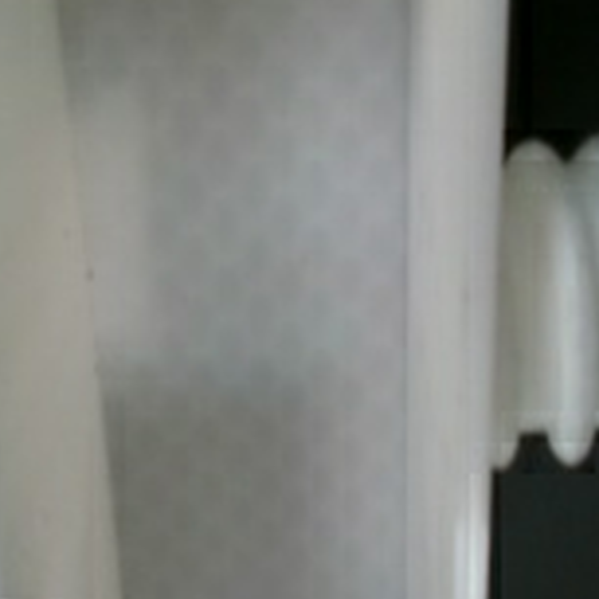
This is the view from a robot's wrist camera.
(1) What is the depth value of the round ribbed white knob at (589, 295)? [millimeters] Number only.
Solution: 80
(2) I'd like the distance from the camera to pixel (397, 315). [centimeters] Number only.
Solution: 11.6
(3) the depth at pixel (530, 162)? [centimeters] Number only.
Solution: 8.6
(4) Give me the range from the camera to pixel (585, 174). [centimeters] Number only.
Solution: 8.5
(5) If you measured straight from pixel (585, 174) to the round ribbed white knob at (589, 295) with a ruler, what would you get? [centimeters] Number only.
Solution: 1.1
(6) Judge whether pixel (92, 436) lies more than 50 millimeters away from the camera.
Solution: yes
